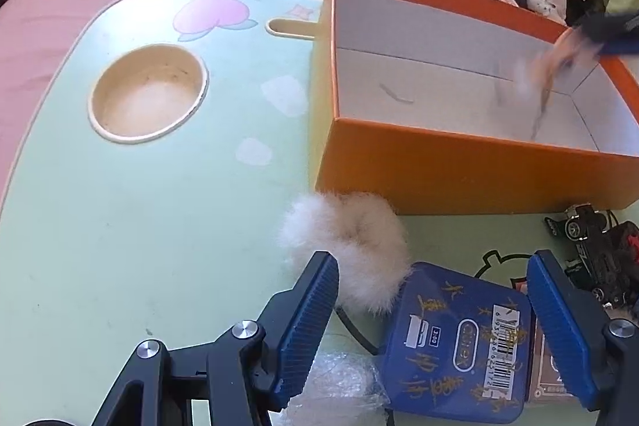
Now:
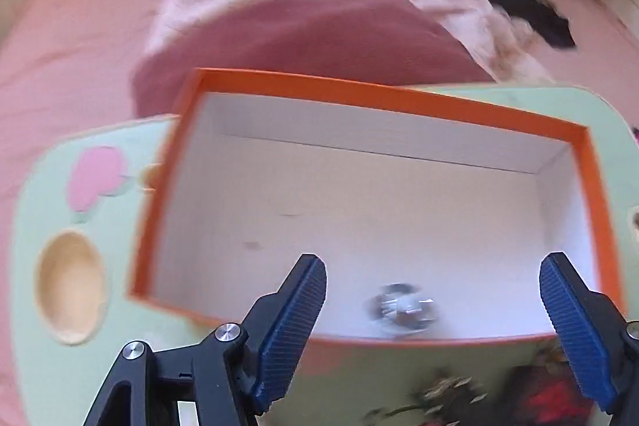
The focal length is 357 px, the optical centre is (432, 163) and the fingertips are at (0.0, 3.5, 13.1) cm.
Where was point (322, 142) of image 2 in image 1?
[416, 57]
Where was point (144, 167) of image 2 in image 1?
[272, 19]
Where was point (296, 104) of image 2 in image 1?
[414, 12]
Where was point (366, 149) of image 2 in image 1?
[452, 64]
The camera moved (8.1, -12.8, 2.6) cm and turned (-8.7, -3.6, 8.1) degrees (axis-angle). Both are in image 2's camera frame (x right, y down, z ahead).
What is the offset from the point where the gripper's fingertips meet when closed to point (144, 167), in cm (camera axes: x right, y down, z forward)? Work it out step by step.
In image 1: (272, 19)
Lens distortion: too large to triangulate
Estimated depth ≈ 18.6 cm
Right of the camera ≈ -19.8 cm
Down from the camera ≈ 0.3 cm
Offset = (right, down, depth) - fingertips = (-19.8, 0.3, 18.6) - (0.0, 3.5, 13.1) = (-19.8, -3.2, 5.5) cm
Between the fingers? no
